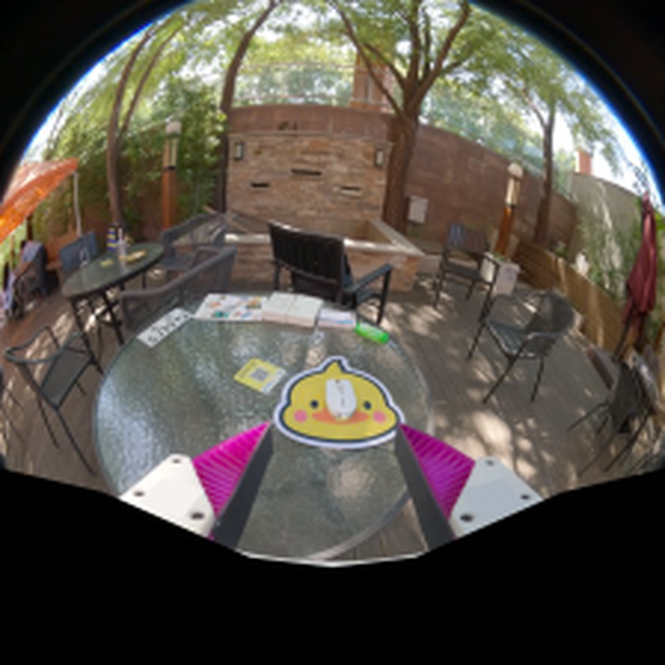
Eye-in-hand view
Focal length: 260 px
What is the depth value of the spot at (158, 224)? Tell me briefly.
The z-distance from the camera to the spot at (158, 224) is 364.0 cm.

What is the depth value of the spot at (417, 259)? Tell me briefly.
The z-distance from the camera to the spot at (417, 259) is 261.1 cm.

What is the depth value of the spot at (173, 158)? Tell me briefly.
The z-distance from the camera to the spot at (173, 158) is 235.3 cm.

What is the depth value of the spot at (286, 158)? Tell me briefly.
The z-distance from the camera to the spot at (286, 158) is 334.7 cm.

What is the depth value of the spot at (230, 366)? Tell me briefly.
The z-distance from the camera to the spot at (230, 366) is 54.5 cm.

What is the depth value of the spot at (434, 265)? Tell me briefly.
The z-distance from the camera to the spot at (434, 265) is 334.4 cm.

